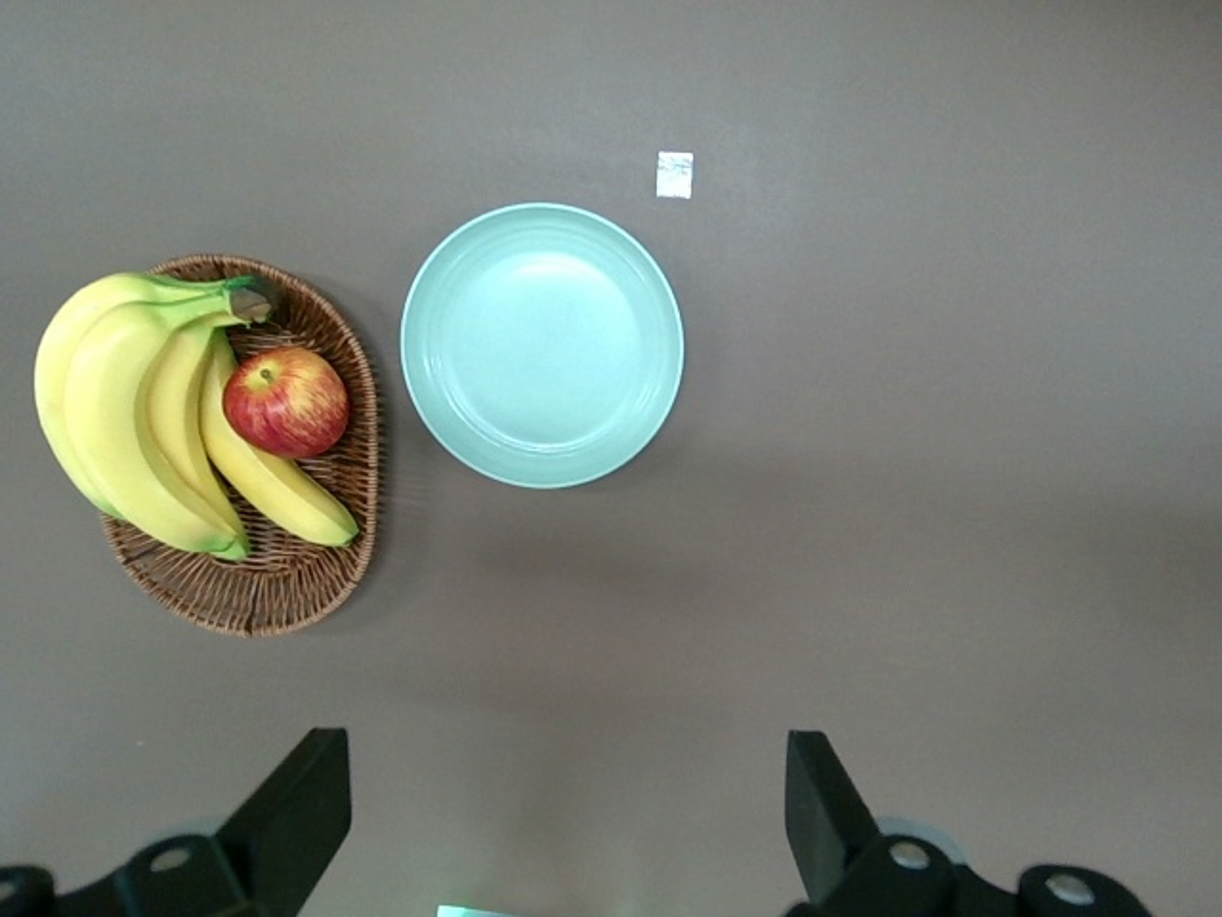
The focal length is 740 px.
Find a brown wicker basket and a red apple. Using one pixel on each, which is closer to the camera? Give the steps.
Brown wicker basket: at (291, 583), depth ~ 57.1 cm
Red apple: at (287, 396), depth ~ 47.4 cm
Depths: 47.4 < 57.1
Closer to the camera: red apple
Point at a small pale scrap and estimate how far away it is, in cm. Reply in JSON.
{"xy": [676, 167], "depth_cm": 50.9}
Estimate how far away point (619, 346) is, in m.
0.534
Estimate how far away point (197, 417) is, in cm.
49.9
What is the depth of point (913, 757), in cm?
61.5
